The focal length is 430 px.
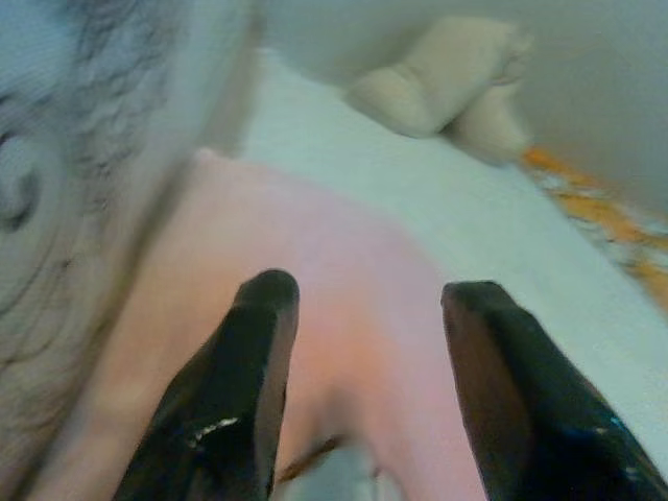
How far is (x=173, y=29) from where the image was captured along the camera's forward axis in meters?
0.187

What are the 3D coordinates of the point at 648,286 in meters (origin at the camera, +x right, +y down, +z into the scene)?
(0.676, 0.075, 0.921)

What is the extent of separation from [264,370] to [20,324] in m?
0.064

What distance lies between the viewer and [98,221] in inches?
4.98

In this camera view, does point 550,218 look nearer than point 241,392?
No

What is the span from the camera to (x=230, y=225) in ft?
0.758

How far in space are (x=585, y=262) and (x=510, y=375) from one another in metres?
0.930

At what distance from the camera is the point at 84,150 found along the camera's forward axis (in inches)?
4.15

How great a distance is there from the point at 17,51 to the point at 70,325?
0.076 meters

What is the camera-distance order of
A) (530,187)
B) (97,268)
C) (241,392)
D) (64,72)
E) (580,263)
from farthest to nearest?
(530,187)
(580,263)
(97,268)
(64,72)
(241,392)

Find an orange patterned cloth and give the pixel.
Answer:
[583,188]

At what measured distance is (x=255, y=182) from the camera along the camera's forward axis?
27.6 centimetres

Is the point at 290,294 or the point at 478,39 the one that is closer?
the point at 290,294

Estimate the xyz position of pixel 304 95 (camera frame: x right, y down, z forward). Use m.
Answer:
(-0.068, -0.319, 0.870)

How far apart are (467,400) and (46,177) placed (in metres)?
0.099

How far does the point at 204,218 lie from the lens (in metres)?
0.233

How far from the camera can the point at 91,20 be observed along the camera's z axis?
0.320 feet

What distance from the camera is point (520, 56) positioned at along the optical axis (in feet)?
3.307
